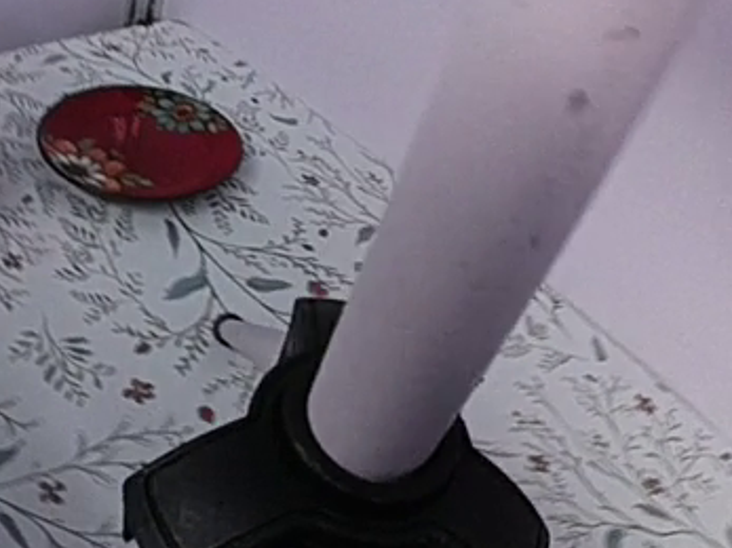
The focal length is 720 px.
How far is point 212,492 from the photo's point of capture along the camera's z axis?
0.281ft

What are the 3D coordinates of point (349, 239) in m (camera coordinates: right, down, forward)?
(-0.012, -0.026, 0.533)

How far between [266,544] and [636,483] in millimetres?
416

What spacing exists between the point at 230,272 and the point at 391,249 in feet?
1.33

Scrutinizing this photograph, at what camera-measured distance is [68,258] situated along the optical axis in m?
0.43

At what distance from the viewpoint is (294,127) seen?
63.0 centimetres

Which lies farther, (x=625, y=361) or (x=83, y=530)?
(x=625, y=361)

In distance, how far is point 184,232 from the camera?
0.48 meters

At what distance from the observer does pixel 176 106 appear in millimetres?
578

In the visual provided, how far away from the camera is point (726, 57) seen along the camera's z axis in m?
0.42

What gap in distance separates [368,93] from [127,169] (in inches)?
8.91

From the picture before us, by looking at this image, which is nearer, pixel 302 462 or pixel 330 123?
pixel 302 462

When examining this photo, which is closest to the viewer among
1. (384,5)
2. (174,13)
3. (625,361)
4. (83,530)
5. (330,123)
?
(83,530)

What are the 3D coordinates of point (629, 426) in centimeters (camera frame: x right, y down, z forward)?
(18.7, 10.6, 47.8)

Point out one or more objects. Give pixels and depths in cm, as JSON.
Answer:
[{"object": "tripod hub", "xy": [338, 525], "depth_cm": 8.6}]

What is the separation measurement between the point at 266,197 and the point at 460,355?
48.0cm

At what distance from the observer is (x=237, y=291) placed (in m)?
0.46

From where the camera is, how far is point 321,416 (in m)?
0.09
